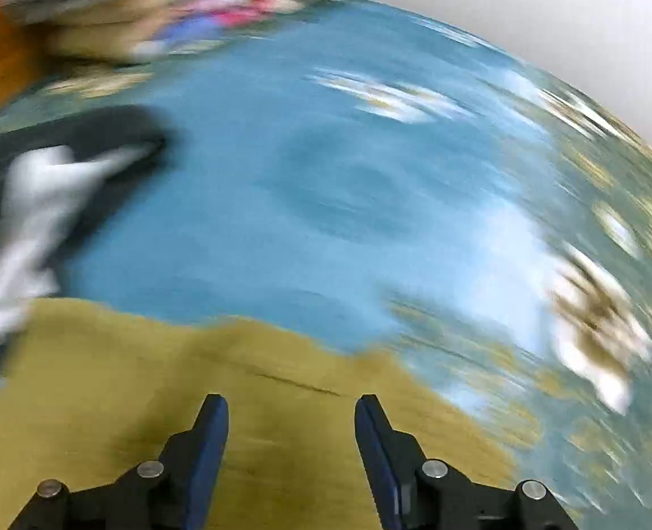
Prompt: Which of the two, the spot at pixel x=524, y=334 or the spot at pixel x=212, y=191, is further from the camera?
Response: the spot at pixel x=212, y=191

Prompt: depth from camera for the spot at pixel x=412, y=386
I need it in cm.
Response: 19.0cm

Prompt: Compared with the spot at pixel x=586, y=362, is the spot at pixel x=61, y=84 closer to the camera?
Response: no

